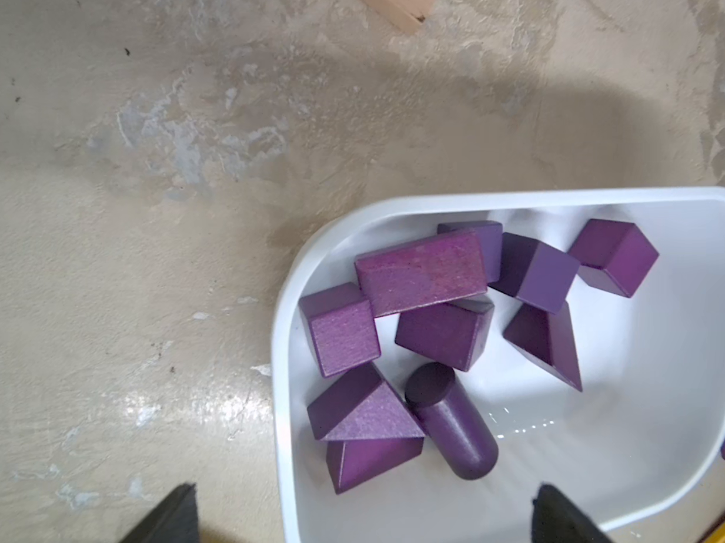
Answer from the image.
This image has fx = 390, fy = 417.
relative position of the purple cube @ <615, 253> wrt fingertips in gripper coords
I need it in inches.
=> right 5.2, up 0.2, forward 5.1
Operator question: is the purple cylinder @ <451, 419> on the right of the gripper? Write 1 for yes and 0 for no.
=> 1
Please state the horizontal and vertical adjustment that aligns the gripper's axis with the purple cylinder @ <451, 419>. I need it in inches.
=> right 1.7, down 2.5
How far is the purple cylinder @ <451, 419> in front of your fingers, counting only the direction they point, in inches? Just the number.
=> 3.4
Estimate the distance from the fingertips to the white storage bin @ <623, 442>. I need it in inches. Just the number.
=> 9.1
